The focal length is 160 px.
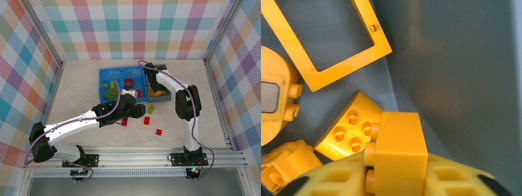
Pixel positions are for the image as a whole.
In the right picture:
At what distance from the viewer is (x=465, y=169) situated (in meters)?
0.066

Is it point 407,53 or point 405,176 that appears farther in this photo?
point 407,53

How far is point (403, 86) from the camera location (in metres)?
0.132

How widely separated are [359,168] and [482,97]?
0.060 m

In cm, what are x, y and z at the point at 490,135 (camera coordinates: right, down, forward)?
(4.3, 1.6, 6.8)

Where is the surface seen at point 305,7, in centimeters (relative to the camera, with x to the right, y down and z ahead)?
(-6.3, -6.9, 12.0)

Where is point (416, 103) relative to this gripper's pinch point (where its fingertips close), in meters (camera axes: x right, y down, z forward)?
(0.019, -0.031, 0.029)

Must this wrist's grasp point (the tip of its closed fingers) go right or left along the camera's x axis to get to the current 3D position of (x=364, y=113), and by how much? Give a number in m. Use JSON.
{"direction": "left", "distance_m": 0.022}

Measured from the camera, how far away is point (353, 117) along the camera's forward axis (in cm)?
12.8

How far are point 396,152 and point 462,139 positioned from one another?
4.4 cm

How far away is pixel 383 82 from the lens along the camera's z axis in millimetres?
153

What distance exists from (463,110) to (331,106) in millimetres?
106

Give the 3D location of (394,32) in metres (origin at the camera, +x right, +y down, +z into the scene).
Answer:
(0.004, -0.049, 0.118)

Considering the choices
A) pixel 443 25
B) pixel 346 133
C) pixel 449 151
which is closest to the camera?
pixel 443 25

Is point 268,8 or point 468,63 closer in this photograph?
point 468,63

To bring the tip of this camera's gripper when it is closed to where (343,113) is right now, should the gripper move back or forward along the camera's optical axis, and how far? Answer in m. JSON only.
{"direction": "forward", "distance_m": 0.039}

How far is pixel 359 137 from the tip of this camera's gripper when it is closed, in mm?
48

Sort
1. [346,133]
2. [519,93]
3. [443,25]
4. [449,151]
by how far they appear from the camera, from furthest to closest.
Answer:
[346,133]
[449,151]
[443,25]
[519,93]

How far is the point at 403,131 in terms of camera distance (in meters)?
0.074

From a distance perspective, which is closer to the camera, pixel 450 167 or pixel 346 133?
pixel 450 167

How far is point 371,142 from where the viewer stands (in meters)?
0.071

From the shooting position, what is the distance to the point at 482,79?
6.3 cm

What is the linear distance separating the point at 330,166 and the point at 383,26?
0.110 m

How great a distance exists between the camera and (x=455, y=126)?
0.087 metres

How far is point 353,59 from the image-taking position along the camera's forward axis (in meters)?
0.112

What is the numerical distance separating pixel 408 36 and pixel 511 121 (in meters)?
0.073

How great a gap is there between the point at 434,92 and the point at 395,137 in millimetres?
42
